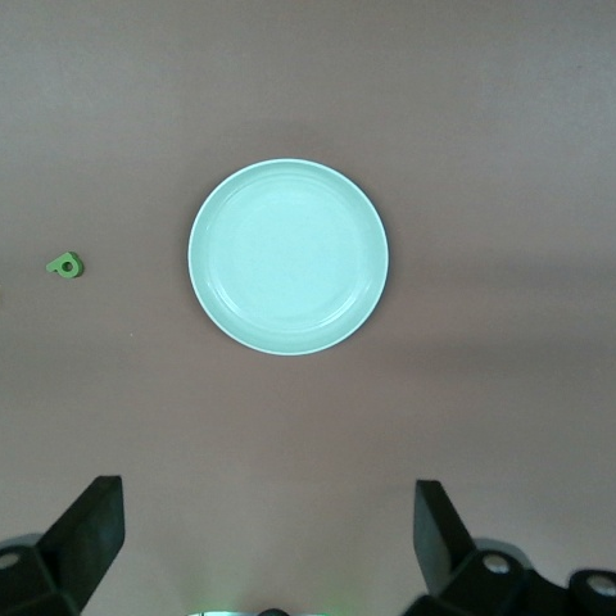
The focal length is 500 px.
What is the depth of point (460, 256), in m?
0.513
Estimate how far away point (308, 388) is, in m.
0.559
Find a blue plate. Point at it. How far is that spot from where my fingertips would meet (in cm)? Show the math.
Where the fingertips would meet: at (273, 490), depth ≈ 16.4 cm
Blue plate: at (290, 249), depth ≈ 50.9 cm
Forward = object depth - fingertip depth = 50.9 - 16.4 = 34.5 cm
Right of the fingertips ≈ -0.5 cm
Down from the fingertips ≈ -12.2 cm
Total distance = √(forward² + right² + down²) = √(34.5² + (-0.5)² + (-12.2)²) = 36.6 cm
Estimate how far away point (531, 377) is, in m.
0.551
